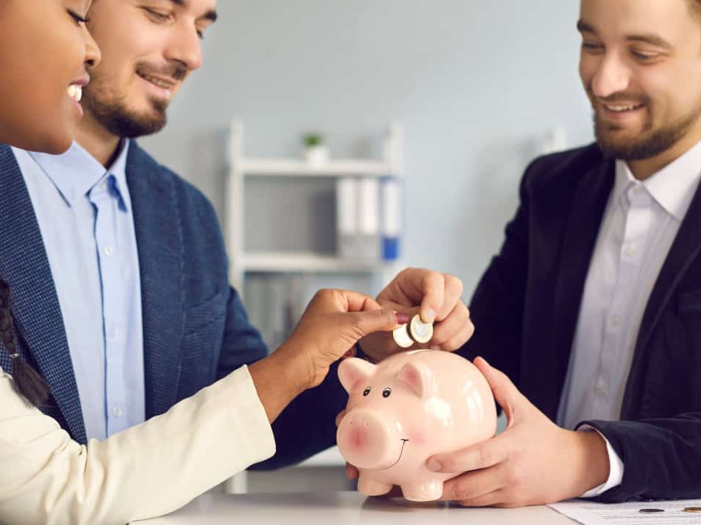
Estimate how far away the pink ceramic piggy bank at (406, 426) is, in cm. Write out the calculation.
Opposite edges: (337, 426), (497, 426)
Real span ≈ 20.7 cm
Span in pixels = 497 - 337 = 160 px
Focal length ≈ 860 px
Distance from the camera = focal length × real span / span in pixels = 860 × 20.7 / 160 = 111.3 cm
